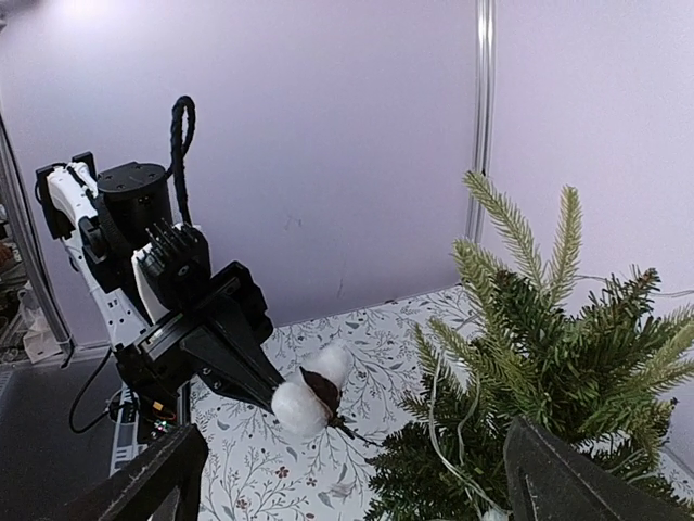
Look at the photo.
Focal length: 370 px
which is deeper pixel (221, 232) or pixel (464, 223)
Pixel (464, 223)

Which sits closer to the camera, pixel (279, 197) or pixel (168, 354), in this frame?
Pixel (168, 354)

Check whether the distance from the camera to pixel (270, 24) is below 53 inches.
Yes

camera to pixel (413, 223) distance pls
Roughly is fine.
~34 inches

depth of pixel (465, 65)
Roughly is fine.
~29 inches

